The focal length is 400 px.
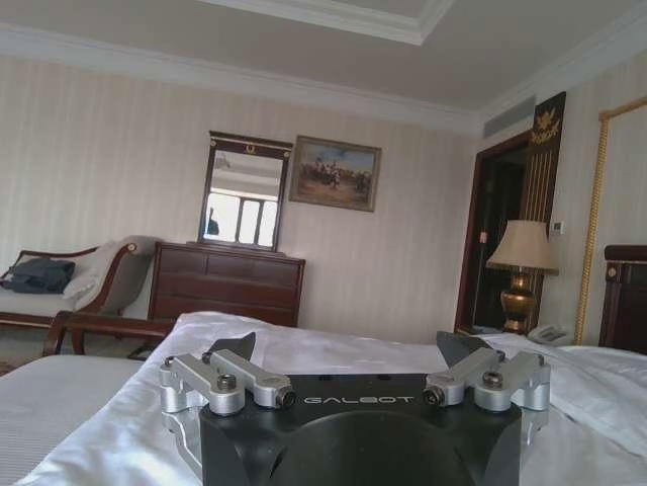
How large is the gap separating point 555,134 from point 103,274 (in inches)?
129.02

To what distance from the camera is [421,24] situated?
8.894ft

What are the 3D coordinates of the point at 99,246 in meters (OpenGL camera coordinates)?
(-1.921, 0.019, -3.376)

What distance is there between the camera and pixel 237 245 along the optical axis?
11.665 feet

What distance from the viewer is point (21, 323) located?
2.667m

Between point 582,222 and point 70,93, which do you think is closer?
point 582,222

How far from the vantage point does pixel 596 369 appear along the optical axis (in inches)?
51.83

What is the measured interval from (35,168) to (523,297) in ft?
12.908

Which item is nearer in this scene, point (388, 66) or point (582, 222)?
point (582, 222)

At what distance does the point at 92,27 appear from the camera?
311.1cm

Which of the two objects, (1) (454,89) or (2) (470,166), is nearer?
(1) (454,89)

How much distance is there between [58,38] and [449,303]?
4.186 meters

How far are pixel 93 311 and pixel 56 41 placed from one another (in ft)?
7.796

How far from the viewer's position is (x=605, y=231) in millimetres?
2232

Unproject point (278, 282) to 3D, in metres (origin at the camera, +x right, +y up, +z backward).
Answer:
(-0.369, -0.272, -3.172)

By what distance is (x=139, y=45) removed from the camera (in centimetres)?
331.2

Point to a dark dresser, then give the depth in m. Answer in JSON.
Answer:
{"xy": [224, 287], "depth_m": 3.108}

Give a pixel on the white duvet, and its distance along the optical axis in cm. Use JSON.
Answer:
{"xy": [334, 349], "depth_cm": 137.9}

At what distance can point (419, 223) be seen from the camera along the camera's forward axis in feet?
12.541

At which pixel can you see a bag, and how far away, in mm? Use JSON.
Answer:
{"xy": [39, 274], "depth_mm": 2866}
